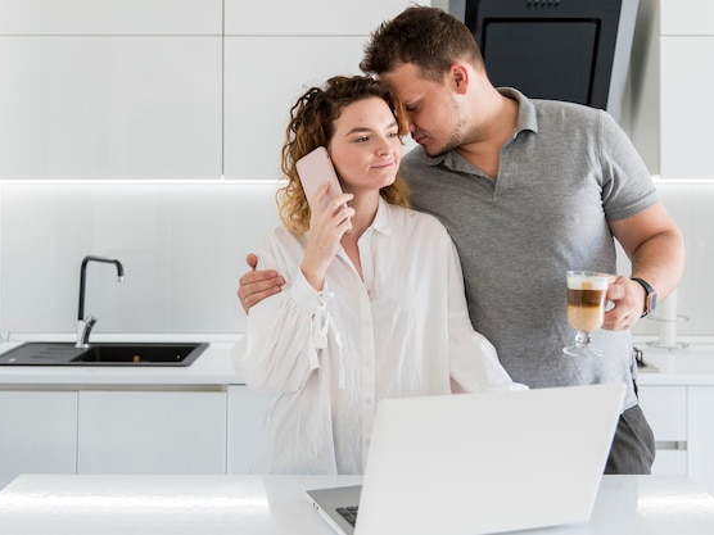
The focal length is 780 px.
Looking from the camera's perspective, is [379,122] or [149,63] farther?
[149,63]

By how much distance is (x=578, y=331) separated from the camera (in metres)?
1.68

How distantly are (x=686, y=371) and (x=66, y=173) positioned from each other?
7.19 feet

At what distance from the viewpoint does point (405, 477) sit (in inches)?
41.0

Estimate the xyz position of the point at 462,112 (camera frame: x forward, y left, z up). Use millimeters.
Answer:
(1811, -245, 359)

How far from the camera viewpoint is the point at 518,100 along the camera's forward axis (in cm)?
191

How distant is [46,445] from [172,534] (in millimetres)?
1493

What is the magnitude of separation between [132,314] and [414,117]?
69.1 inches

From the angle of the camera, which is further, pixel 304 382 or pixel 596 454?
pixel 304 382

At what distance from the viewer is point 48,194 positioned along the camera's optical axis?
3103mm

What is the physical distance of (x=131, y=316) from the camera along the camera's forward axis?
3.13 meters

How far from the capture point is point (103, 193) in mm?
3104

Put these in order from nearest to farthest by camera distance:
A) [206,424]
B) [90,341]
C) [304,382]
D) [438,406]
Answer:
1. [438,406]
2. [304,382]
3. [206,424]
4. [90,341]

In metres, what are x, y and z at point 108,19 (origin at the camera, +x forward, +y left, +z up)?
(2.70, 0.86, 0.86)

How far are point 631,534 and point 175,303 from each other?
2.28m

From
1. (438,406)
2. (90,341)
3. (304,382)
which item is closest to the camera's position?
(438,406)

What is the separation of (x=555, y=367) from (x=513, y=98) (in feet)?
2.20

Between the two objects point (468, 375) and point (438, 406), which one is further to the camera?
point (468, 375)

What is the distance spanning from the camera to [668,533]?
3.88 feet

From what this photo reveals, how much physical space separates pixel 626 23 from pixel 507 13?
414 millimetres

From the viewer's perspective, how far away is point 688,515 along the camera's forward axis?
1.25 meters

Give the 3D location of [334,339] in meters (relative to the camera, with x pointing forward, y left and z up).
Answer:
(1.58, 0.05, -0.15)

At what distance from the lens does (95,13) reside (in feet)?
8.84
